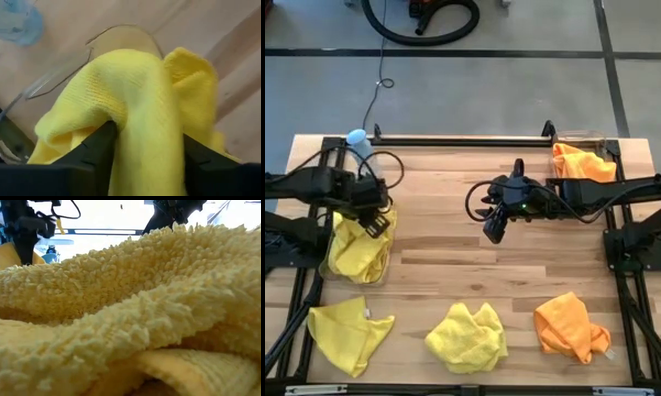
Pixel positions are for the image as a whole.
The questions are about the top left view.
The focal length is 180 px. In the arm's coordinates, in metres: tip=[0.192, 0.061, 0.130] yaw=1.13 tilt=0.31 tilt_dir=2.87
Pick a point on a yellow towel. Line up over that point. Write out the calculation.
Yellow towel: at (148, 135)
Going straight down, the gripper lands at: (137, 130)
Offset right in the image ≈ 0.005 m
Offset up in the image ≈ 0.003 m
Image right, in the arm's axes = (cos(yaw), sin(yaw)) = (cos(1.13), sin(1.13)) = (0.427, 0.904)
Image up, in the arm's axes = (-sin(yaw), cos(yaw)) = (-0.904, 0.427)
Move = offset right × image right + offset up × image up = 0.005 × (0.427, 0.904) + 0.003 × (-0.904, 0.427) = (-0.001, 0.006) m
New position = tip + move = (0.192, 0.061) + (-0.001, 0.006) = (0.191, 0.067) m
Length of the move = √((-0.001)² + 0.006²) = 0.006 m
Lined up to begin with (within 0.02 m)? 0.006 < 0.02, so yes
